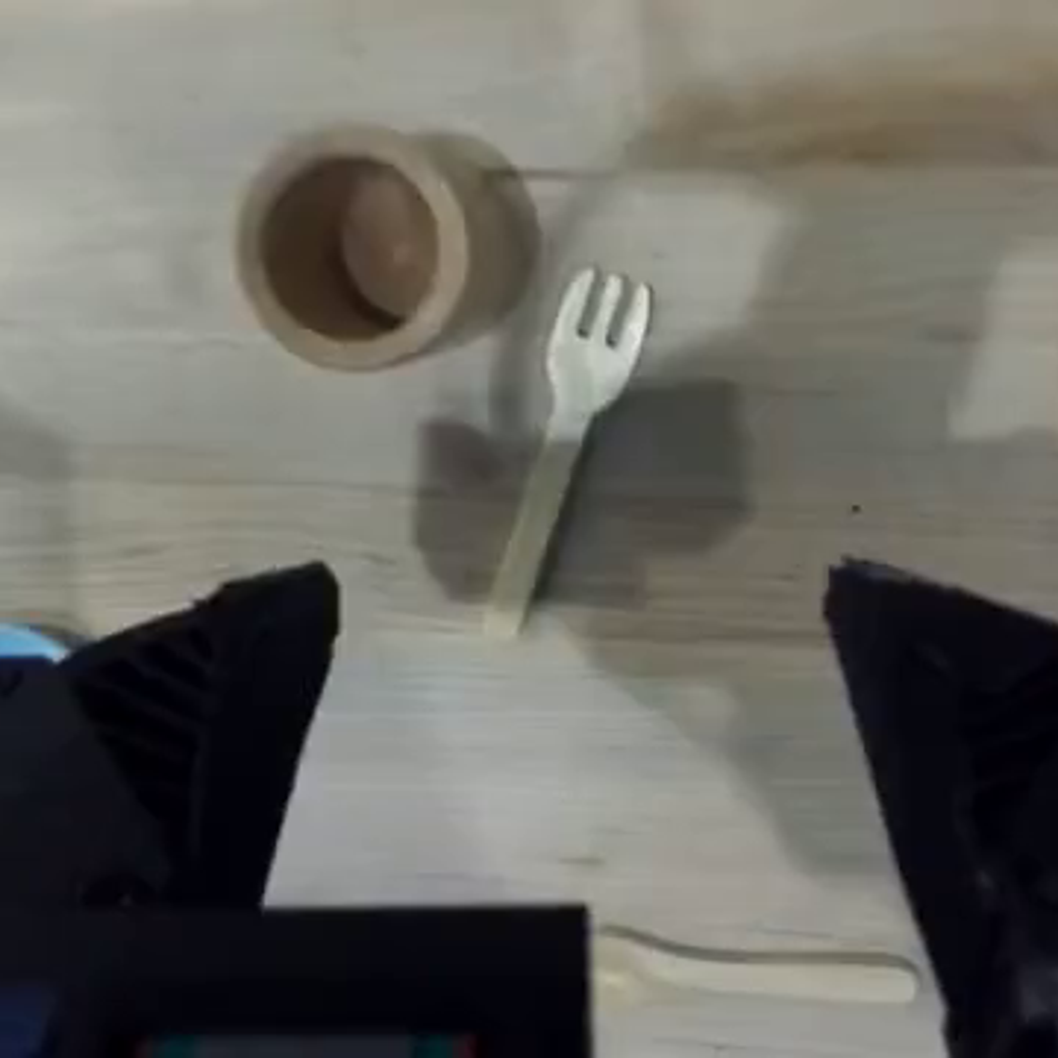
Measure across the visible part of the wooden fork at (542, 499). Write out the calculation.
Real span ~ 11.3 cm
Opposite edges: (498, 633), (618, 273)
Span in pixels = sqrt((618 - 498)**2 + (633 - 273)**2) = 379 px
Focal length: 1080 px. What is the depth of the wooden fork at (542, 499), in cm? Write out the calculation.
Distance = focal length * real span / span in pixels = 1080 * 11.3 / 379 = 32.2 cm
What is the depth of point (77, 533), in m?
0.34
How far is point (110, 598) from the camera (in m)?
0.35
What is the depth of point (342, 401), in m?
0.32
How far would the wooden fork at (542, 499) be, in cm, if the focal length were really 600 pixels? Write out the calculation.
Distance = focal length * real span / span in pixels = 600 * 11.3 / 379 = 17.9 cm
